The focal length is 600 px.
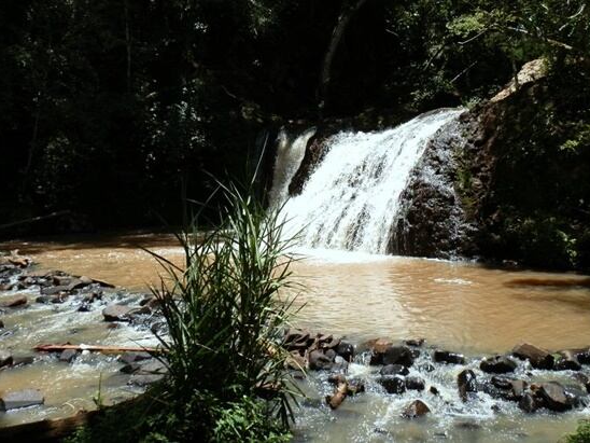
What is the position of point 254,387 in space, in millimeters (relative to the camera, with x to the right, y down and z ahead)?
(-232, 958, 3494)

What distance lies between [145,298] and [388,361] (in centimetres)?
383

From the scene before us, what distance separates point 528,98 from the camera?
37.7 ft

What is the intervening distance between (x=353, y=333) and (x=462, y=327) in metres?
1.24

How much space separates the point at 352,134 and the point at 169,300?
527 inches

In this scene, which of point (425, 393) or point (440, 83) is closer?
point (425, 393)

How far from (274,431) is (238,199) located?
1348mm

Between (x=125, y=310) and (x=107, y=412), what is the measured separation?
3.88 metres

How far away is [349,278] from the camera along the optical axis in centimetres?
955

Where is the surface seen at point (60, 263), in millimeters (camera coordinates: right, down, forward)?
(-4482, 805, 11763)

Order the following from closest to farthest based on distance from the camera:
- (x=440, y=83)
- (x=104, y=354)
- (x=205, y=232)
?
(x=205, y=232)
(x=104, y=354)
(x=440, y=83)

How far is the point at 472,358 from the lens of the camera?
551cm

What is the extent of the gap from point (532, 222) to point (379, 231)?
318 cm

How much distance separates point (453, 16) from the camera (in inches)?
719

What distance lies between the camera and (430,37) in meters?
19.5

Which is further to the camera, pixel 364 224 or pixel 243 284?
pixel 364 224

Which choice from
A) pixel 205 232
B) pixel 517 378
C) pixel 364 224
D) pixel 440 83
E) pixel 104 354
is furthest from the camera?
pixel 440 83

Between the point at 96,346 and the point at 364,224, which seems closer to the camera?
the point at 96,346

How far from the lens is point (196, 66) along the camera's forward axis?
20132mm

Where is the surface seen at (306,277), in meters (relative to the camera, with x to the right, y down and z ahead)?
(0.18, 0.88, 9.51)

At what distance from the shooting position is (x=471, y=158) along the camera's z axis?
1185 centimetres

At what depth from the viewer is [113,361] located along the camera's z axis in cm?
567

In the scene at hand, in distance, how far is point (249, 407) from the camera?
3.35 metres
